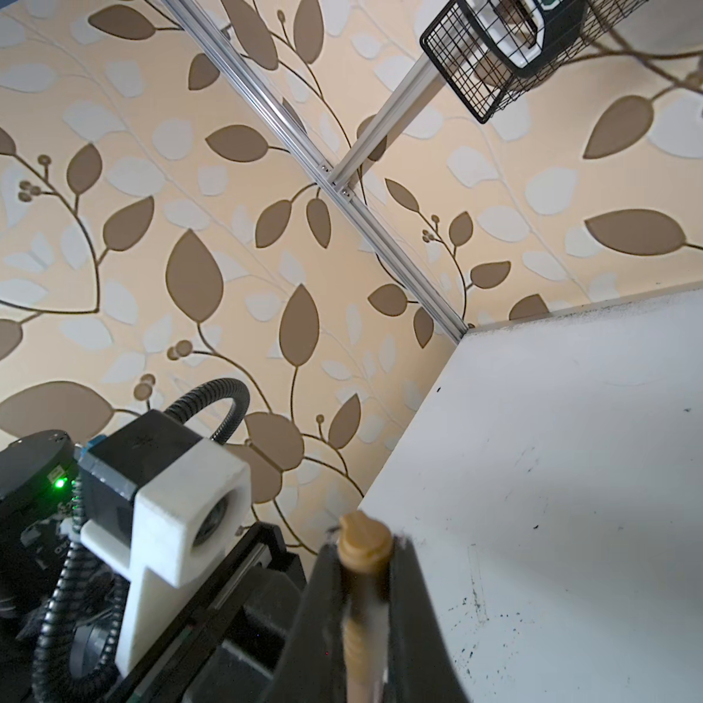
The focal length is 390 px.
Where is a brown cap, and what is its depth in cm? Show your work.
Location: (365, 545)
Opposite edges: (338, 540), (392, 544)
Apparent span = sqrt((392 - 338)**2 + (544 - 540)**2) = 54 px
Actual span ~ 1.2 cm
Depth = focal length * actual span / apparent span = 390 * 1.2 / 54 = 8.7 cm
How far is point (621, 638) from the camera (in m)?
0.312
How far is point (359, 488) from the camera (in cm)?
81.1
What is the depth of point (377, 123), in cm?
62.3
